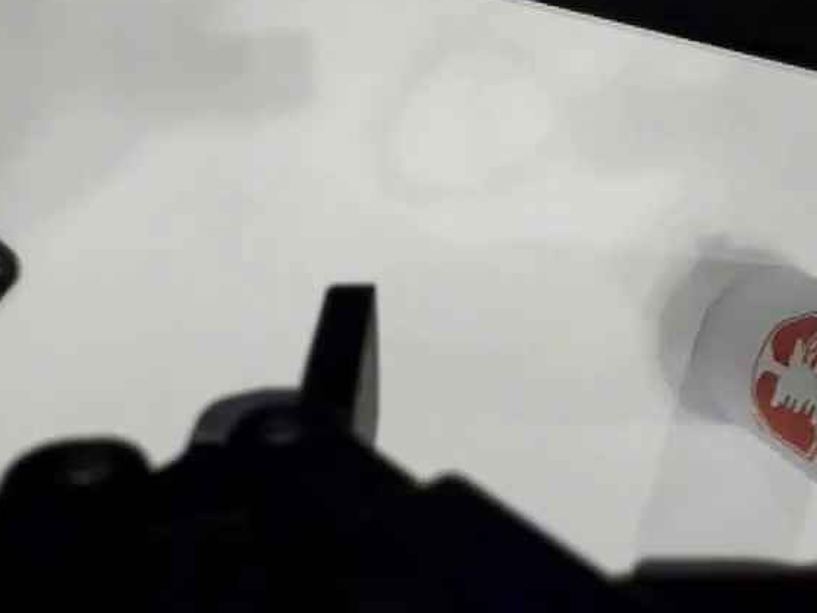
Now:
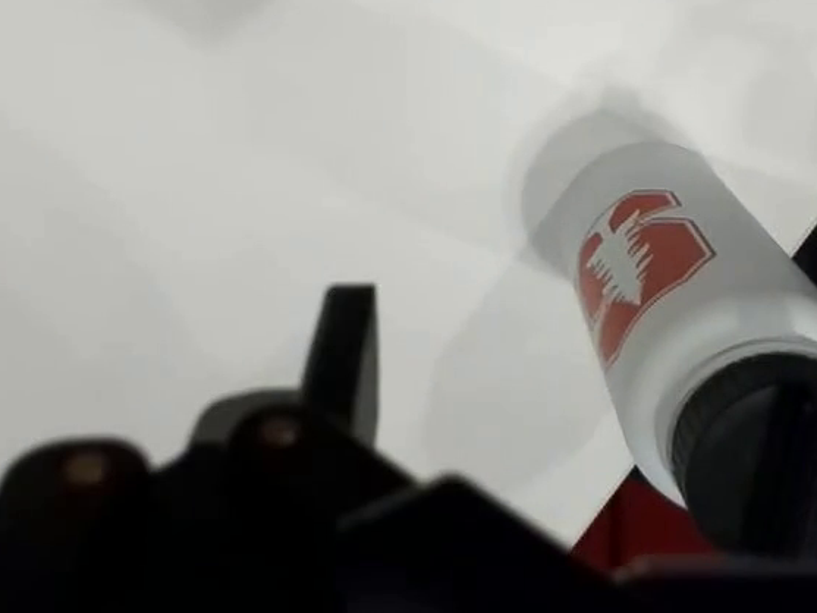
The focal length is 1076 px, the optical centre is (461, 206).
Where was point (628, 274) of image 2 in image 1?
out of view
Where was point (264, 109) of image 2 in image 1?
[407, 372]
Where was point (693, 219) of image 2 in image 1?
out of view
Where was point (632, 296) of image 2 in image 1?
out of view
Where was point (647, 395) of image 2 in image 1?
out of view
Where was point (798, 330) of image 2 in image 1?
out of view
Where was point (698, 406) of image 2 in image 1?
out of view
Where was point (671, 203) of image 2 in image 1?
out of view
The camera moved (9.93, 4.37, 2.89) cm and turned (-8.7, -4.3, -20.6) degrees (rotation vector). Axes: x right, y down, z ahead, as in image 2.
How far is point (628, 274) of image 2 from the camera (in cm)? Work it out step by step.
Same point in image 1: out of view, so can't triangulate
Depth by eye ~ 42.8 cm
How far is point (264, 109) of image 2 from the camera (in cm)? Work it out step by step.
Same point in image 1: (407, 372)
Lens distortion: small
Without the rotation = (407, 372) rotated by (8.7, 4.3, 20.6) degrees = (461, 196)
Parallax in x = 461 - 264 = 197 px
Pixels from centre = 461 - 461 = 0 px
Depth = (focal length * move right - pixels from centre * move ahead) / parallax = (1076 * 9.93 - 0 * 2.89) / 197 = (10684.68 - 0) / 197 = 10684.68 / 197 = 54.2 cm
